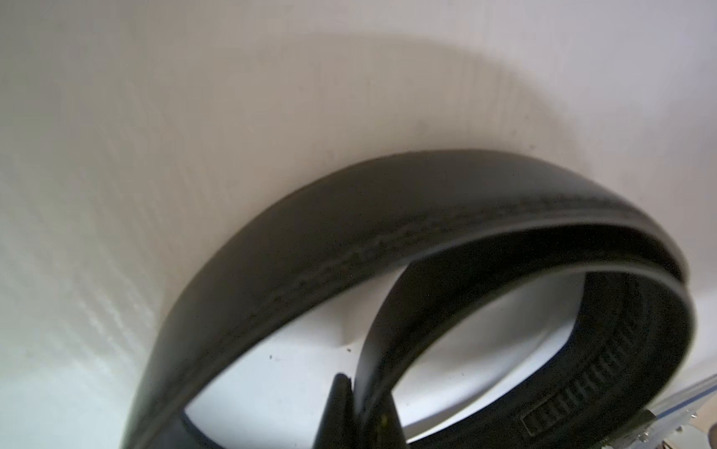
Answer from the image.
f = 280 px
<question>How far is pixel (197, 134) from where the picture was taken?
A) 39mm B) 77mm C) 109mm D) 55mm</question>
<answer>D</answer>
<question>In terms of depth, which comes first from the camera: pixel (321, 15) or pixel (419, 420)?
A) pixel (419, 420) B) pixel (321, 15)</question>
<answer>B</answer>
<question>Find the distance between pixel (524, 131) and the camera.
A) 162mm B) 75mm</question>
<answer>B</answer>
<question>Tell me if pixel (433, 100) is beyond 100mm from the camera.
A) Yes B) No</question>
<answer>B</answer>
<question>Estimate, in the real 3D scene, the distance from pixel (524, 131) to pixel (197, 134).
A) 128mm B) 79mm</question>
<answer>B</answer>
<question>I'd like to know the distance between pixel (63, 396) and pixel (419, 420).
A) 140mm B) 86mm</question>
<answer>A</answer>
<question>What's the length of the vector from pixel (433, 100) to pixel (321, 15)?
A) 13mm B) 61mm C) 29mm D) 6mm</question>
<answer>C</answer>
